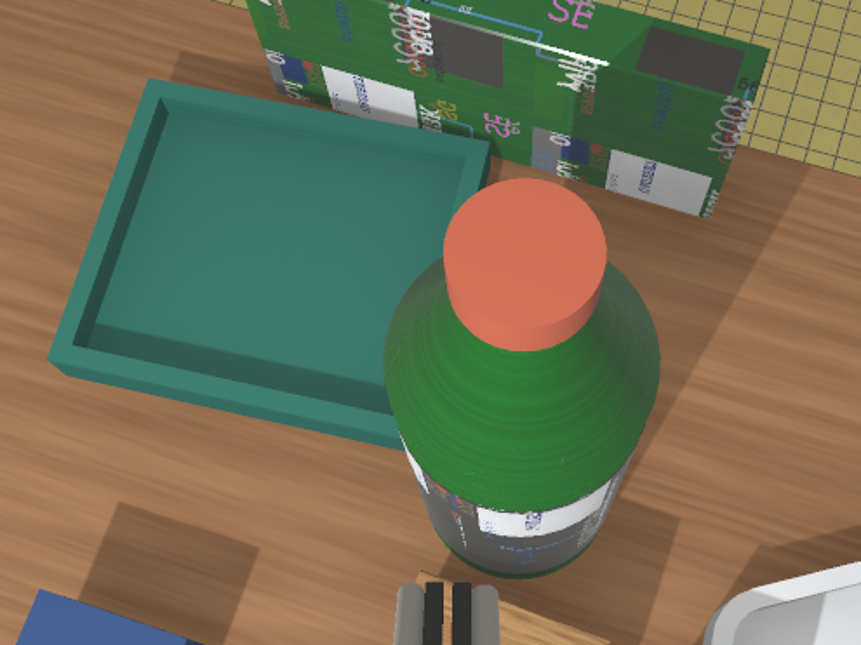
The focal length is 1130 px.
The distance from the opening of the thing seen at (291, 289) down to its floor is 0.012 m.
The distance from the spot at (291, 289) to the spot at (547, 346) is 0.221 m.
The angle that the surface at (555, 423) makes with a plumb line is 26°.
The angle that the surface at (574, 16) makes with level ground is 0°.
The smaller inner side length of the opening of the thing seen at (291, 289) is 0.103 m.
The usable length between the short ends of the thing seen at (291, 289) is 0.121 m.
